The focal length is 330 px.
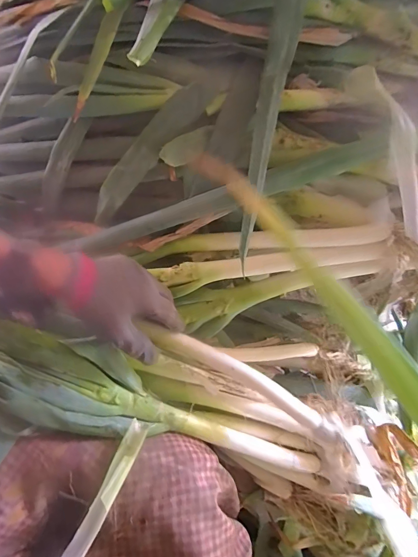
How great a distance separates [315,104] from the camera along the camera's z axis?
1.293 ft

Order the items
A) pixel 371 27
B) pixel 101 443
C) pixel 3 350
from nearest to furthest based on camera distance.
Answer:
pixel 3 350 → pixel 101 443 → pixel 371 27

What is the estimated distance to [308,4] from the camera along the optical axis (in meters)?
0.367

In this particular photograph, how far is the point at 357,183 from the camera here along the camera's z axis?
0.414 m

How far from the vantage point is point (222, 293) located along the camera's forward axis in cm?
44.1

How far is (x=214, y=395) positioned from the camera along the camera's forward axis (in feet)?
1.426

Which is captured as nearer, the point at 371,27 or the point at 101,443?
the point at 101,443

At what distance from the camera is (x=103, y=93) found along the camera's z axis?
0.360m

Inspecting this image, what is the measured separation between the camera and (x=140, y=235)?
1.345 ft

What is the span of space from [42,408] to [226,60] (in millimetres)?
434

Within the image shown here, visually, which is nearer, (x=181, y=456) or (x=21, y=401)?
(x=21, y=401)

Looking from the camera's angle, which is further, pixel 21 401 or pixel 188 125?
pixel 188 125

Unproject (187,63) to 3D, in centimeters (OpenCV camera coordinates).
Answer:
(-2.8, -24.2, 37.2)

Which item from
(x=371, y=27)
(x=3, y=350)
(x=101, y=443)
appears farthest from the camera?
(x=371, y=27)

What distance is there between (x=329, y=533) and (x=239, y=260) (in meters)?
0.389

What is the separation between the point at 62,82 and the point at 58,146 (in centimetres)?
7.1

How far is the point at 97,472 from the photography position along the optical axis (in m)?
0.329

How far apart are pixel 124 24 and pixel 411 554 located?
600mm

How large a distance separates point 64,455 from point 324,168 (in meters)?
0.412

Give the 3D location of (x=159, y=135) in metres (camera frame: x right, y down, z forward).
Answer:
(-0.060, -0.162, 0.368)

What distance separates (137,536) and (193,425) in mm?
122

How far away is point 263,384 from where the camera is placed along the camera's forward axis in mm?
410

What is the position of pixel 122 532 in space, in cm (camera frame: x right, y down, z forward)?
(-9.2, 25.9, 33.5)
